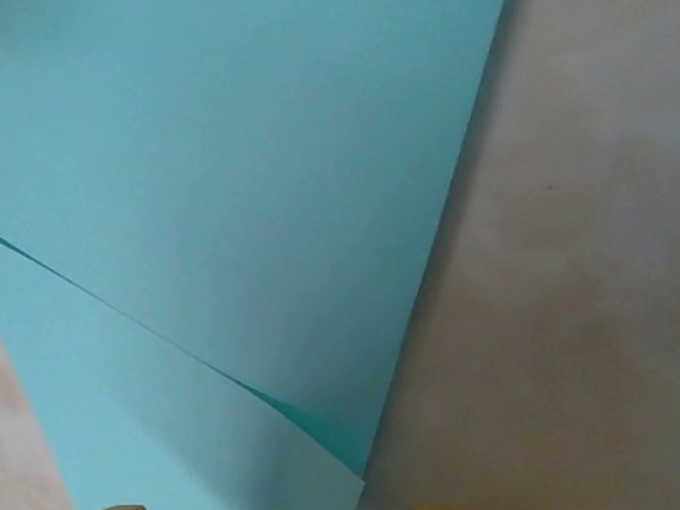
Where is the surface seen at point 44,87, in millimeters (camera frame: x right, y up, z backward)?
(-54, 31, -117)

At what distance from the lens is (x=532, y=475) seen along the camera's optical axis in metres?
0.091

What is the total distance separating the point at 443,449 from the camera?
95mm

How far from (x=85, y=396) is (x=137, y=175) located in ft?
0.146

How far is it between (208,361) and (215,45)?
5.1 cm

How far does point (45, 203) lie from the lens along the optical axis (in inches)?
4.71

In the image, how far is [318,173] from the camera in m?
0.098

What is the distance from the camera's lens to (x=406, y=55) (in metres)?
0.091

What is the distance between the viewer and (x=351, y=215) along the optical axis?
0.317ft

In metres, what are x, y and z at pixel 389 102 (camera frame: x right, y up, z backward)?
(0.007, 0.021, -0.093)

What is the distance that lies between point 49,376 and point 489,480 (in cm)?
8.5

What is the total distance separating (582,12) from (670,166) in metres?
0.021

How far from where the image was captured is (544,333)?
88 millimetres

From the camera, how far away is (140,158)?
0.361ft

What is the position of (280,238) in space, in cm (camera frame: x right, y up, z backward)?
(-0.9, 0.2, -10.1)

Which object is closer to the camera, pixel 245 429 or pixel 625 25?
pixel 625 25

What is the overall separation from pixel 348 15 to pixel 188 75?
0.091ft

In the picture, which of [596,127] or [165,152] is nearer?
[596,127]

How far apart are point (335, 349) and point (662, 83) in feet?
0.179

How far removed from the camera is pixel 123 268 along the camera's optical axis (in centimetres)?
11.4
